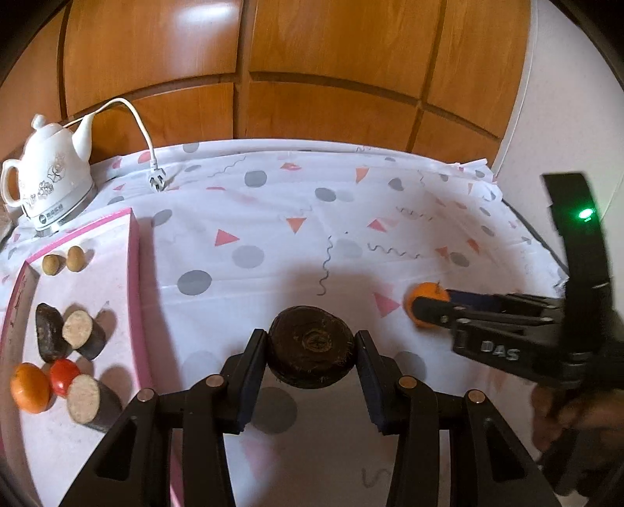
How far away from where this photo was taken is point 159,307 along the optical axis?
16.3 centimetres

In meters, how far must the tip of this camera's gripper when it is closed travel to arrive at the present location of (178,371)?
0.09

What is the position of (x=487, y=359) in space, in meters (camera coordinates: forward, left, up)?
(0.087, -0.087, -0.043)

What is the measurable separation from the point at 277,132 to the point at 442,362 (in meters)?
0.45

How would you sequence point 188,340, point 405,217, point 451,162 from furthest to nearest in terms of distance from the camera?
1. point 451,162
2. point 405,217
3. point 188,340

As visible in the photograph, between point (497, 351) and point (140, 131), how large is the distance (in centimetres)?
54.8

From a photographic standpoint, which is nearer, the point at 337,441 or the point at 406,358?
the point at 337,441

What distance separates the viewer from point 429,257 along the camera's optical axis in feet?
0.87

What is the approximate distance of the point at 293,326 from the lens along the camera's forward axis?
111mm

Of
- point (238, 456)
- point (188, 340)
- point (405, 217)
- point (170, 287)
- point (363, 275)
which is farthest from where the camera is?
point (405, 217)

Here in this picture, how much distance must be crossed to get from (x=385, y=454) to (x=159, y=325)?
0.596 ft

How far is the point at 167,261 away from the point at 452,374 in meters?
0.27

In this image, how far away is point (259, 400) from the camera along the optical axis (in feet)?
0.43

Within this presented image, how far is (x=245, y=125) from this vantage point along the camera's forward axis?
37.7 cm

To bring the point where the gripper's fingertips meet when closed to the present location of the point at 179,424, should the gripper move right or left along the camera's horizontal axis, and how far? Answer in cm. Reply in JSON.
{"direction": "left", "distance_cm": 4.5}

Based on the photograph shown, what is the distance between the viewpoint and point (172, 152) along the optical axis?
338 mm

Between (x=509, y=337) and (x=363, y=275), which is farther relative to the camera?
(x=363, y=275)

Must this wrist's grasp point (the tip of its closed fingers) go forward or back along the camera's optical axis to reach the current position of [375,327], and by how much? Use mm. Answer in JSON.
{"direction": "forward", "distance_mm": 55}

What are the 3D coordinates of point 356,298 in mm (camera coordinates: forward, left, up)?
(205, -40, -23)

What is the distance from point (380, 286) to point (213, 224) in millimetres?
187

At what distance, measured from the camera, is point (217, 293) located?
18.4cm

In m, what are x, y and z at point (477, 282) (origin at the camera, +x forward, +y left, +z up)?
(0.245, -0.209, -0.014)

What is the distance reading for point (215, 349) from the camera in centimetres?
15.1

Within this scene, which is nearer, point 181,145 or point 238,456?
point 238,456

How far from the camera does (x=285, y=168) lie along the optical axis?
0.32 metres

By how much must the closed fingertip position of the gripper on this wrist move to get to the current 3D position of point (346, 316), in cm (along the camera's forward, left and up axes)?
(5.9, -3.0, -0.1)

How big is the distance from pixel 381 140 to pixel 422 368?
0.48 m
